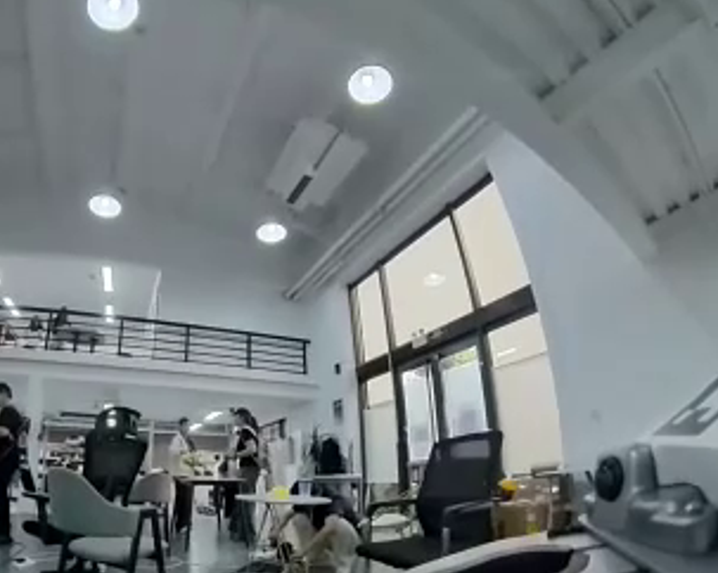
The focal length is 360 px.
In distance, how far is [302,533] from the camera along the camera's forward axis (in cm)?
242.3

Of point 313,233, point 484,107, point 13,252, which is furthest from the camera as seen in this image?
point 313,233

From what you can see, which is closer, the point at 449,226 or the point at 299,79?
the point at 299,79

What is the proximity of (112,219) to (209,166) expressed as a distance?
2027mm

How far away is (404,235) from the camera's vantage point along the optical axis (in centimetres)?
630.9

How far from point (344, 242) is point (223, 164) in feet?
7.880

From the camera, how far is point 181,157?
5.504m

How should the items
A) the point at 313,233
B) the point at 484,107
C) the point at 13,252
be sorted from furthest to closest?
the point at 313,233 → the point at 13,252 → the point at 484,107

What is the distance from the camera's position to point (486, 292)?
16.282ft

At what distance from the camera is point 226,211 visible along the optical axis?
6.627 m

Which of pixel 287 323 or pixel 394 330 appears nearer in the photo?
pixel 394 330

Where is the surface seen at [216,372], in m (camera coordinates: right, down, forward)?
(-2.409, 1.434, 5.742)

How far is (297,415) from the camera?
6.996 metres

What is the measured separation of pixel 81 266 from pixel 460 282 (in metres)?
6.439

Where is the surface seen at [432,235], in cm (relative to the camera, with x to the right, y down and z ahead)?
(114.4, -80.0, 605.1)

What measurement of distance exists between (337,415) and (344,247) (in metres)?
2.978

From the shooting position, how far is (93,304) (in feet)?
19.604

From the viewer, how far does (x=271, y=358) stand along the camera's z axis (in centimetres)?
682.4

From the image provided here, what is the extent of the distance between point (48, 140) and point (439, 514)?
6.855 metres

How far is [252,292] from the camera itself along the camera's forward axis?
285.88 inches

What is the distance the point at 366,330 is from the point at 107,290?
510.8 centimetres

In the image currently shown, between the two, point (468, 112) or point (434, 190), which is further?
point (434, 190)

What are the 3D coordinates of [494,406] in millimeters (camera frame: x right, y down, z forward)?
(1715, 1358, 4405)
